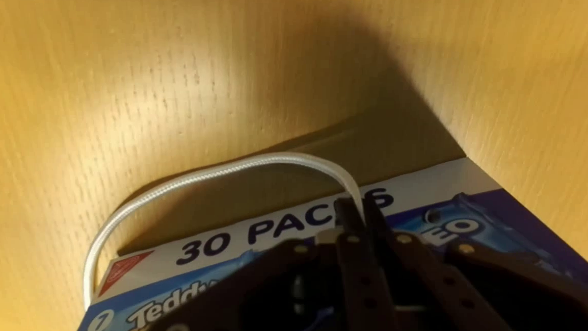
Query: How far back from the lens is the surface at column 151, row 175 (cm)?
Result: 21.8 centimetres
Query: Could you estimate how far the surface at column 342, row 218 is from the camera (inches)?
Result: 5.8 inches
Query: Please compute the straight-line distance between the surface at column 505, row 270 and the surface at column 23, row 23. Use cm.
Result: 22.0 centimetres
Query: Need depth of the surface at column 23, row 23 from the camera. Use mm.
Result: 174 millimetres
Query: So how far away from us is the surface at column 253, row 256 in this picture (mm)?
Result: 200 millimetres
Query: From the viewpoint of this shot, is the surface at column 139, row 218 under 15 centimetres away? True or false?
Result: false
